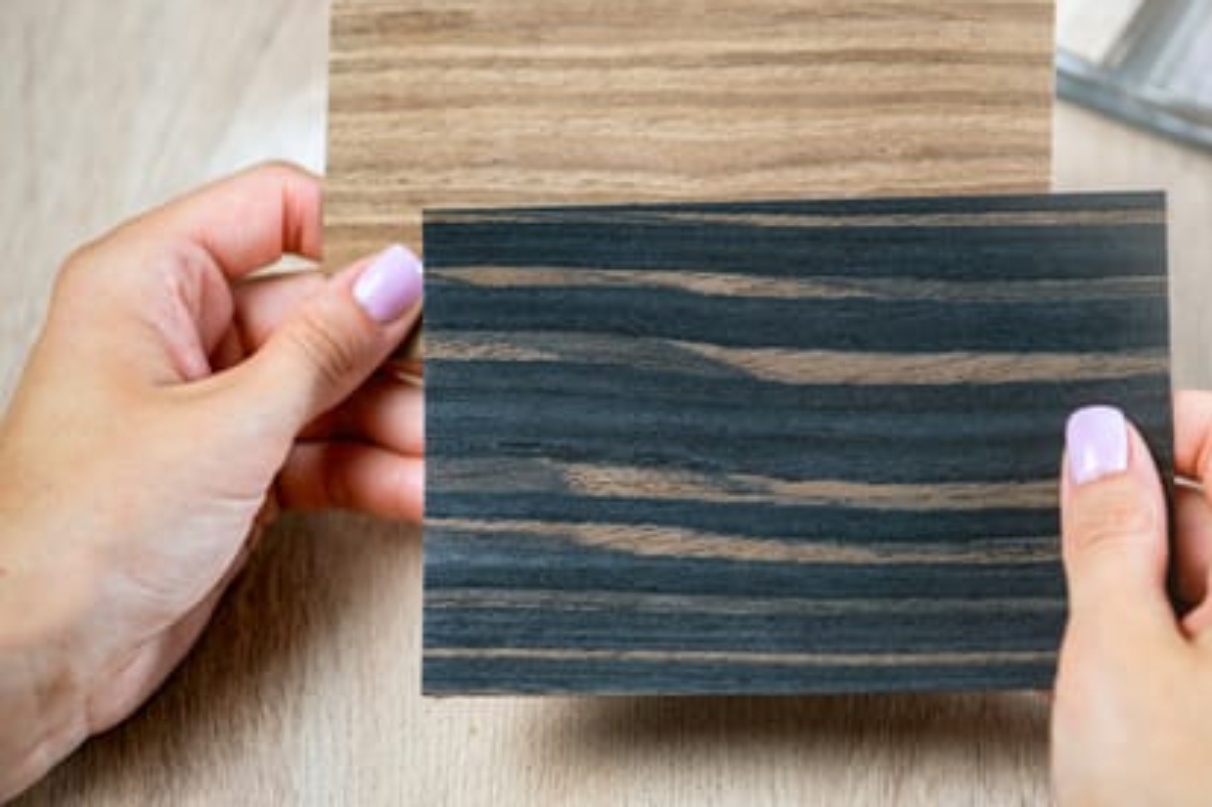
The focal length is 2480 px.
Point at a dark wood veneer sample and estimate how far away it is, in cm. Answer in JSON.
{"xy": [770, 435], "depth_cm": 47.8}
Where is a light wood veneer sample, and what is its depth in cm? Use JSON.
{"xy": [685, 54], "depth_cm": 50.9}
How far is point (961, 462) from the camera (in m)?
0.478
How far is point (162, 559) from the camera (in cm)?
49.0
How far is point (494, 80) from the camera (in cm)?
51.1
